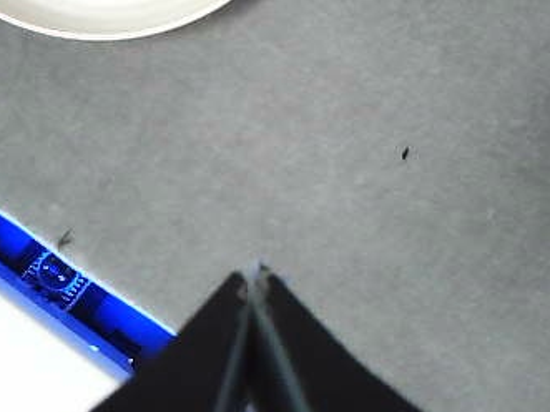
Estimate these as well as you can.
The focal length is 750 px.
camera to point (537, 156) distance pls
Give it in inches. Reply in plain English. The camera sees point (537, 156) at a depth of 13.7 in.
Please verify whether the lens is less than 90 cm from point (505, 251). Yes
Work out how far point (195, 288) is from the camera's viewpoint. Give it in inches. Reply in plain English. Point (195, 288) appears at a camera distance of 13.7 in.
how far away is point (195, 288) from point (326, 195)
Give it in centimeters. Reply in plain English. The 3D distance between point (326, 195) and point (195, 288) comes to 7.4 cm.
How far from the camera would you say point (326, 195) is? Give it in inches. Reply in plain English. Seen from the camera, point (326, 195) lies at a depth of 13.7 in.
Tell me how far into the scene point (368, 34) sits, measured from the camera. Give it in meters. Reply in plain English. The distance between the lens and point (368, 34) is 0.348 m.
